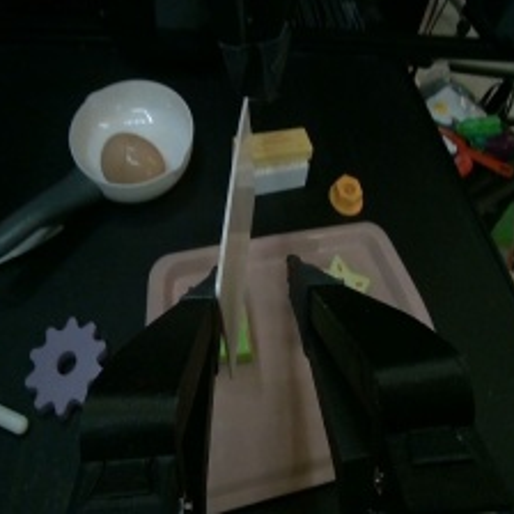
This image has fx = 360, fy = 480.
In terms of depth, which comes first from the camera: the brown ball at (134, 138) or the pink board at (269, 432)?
pink board
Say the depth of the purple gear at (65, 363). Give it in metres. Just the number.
0.269
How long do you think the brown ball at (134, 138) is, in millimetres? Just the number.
56
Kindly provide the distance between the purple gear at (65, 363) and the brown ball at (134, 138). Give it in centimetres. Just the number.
15.8
